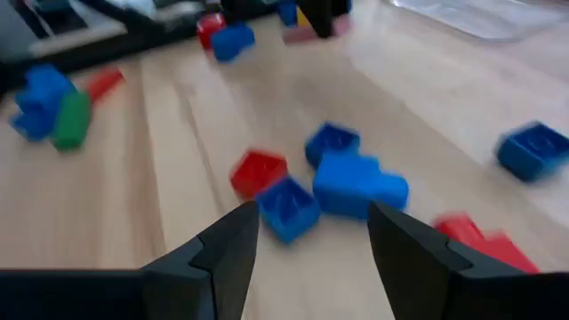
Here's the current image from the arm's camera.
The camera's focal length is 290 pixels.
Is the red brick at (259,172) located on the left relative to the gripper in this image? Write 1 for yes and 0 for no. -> 1
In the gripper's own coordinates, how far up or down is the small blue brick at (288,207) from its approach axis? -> Move the gripper 3.8 cm down.
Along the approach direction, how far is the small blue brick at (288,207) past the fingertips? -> About 6.9 cm.
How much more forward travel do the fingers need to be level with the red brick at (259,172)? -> About 10.0 cm, forward only.
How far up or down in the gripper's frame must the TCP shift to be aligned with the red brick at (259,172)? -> The gripper should go 2.6 cm down.
